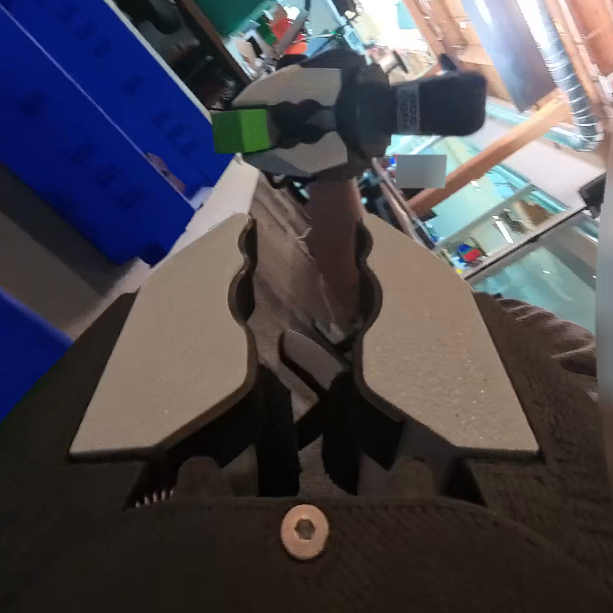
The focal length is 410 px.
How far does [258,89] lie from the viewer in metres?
0.245

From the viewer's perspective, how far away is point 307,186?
420mm

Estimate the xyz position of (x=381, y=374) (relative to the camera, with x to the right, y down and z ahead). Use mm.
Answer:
(14, 12, 76)

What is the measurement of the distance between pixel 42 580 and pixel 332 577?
3.2 centimetres

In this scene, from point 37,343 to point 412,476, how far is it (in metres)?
0.165

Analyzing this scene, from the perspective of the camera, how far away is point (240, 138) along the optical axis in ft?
0.775

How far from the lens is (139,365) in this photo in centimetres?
7.8

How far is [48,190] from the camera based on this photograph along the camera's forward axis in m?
0.331

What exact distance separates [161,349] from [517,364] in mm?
67

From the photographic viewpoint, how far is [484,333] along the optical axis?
8.4 cm

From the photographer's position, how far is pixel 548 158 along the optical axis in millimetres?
4599

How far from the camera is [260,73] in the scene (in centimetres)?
181.6

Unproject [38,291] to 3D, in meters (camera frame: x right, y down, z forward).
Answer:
(-0.191, -0.013, 0.296)

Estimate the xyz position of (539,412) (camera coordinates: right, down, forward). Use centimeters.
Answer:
(3.8, 1.7, 7.0)

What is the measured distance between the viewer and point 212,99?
2570 mm
